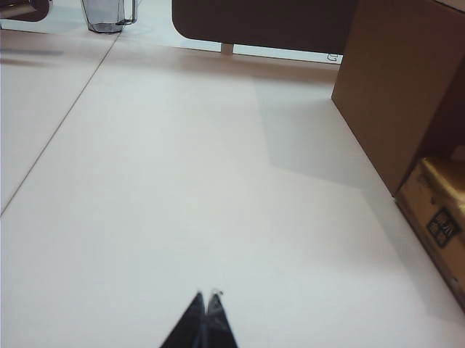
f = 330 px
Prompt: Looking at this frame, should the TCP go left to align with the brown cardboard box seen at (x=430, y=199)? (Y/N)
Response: N

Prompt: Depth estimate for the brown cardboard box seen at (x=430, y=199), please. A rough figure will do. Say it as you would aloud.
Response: twenty-nine centimetres

